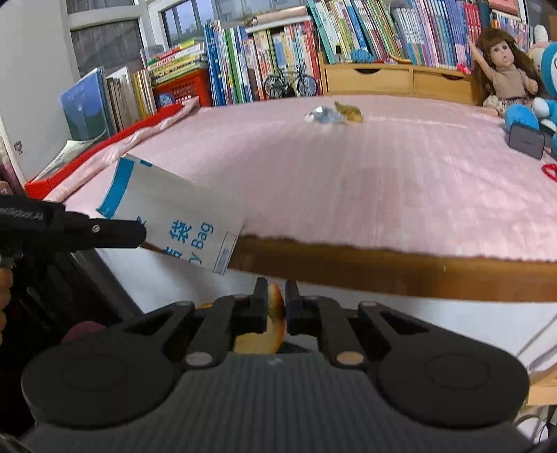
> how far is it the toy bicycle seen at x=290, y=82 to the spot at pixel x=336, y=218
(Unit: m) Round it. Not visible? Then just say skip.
0.66 m
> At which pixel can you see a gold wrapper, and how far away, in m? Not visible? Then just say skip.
x=350, y=111, 0.39 m
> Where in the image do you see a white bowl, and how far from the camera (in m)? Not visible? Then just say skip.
skip
